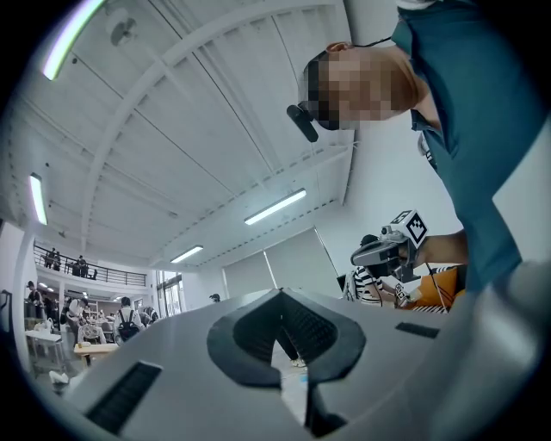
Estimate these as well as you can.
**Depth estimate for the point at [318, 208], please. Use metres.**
3.651m

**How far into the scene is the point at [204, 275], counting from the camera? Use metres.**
4.361m

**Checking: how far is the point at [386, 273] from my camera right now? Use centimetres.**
25.5cm

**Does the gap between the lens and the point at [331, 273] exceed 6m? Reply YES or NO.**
NO

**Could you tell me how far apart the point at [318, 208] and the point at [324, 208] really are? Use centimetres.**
17.9cm

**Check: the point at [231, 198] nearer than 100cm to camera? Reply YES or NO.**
NO

